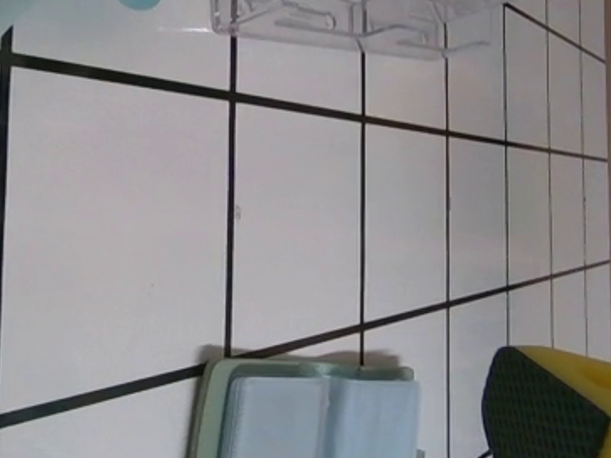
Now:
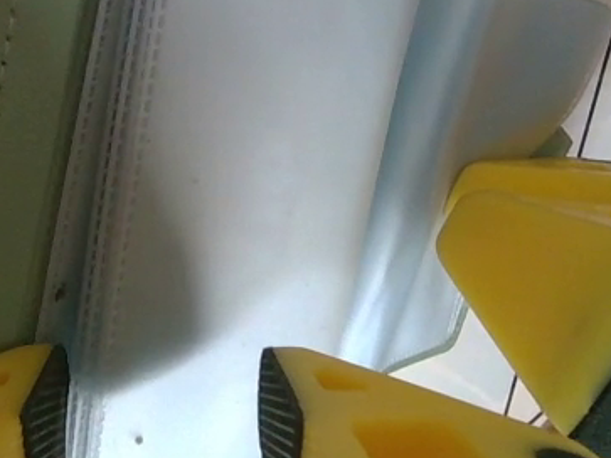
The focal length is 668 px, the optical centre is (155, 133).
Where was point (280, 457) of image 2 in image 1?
on the gripper
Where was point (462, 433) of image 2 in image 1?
on the gripper
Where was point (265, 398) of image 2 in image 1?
on the gripper
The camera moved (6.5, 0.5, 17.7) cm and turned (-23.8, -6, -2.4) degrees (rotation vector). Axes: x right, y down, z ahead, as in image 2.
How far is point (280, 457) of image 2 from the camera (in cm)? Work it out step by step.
In image 1: it moves with the camera, so can't triangulate
Depth ≈ 8.4 cm
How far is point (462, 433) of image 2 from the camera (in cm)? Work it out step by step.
In image 1: it moves with the camera, so can't triangulate
Depth ≈ 6.7 cm
